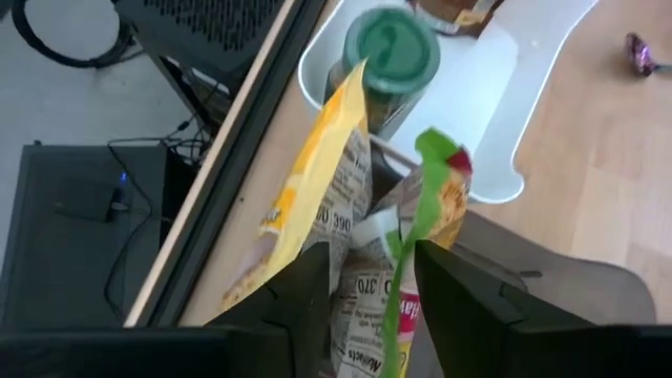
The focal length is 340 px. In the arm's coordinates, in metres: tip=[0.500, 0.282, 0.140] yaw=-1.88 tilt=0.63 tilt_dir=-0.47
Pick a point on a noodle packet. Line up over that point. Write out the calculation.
Noodle packet: at (322, 203)
Spot straight below the gripper: (364, 254)
Offset right in the image ≈ -0.015 m
Offset up in the image ≈ 0.015 m
Image right, in the arm's axes = (cos(yaw), sin(yaw)) = (cos(-1.88), sin(-1.88)) = (-0.304, -0.953)
Image up, in the arm's axes = (-sin(yaw), cos(yaw)) = (0.953, -0.304)
Move = offset right × image right + offset up × image up = -0.015 × (-0.304, -0.953) + 0.015 × (0.953, -0.304) = (0.019, 0.010) m
Target = tip + move = (0.500, 0.282) + (0.019, 0.010) = (0.519, 0.292) m
Distance to move = √(0.019² + 0.010²) = 0.021 m
Lined up already (within 0.02 m)? 0.021 ≥ 0.02, so no
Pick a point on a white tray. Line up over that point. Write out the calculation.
White tray: at (477, 104)
Spot straight below the gripper: (364, 254)
Offset right in the image ≈ 0.117 m
Offset up in the image ≈ 0.131 m
Image right, in the arm's axes = (cos(yaw), sin(yaw)) = (cos(-1.88), sin(-1.88)) = (-0.304, -0.953)
Image up, in the arm's axes = (-sin(yaw), cos(yaw)) = (0.953, -0.304)
Move = offset right × image right + offset up × image up = 0.117 × (-0.304, -0.953) + 0.131 × (0.953, -0.304) = (0.089, -0.151) m
Target = tip + move = (0.500, 0.282) + (0.089, -0.151) = (0.589, 0.131) m
Distance to move = √(0.089² + (-0.151)²) = 0.175 m
Lined up already (within 0.02 m)? 0.175 ≥ 0.02, so no
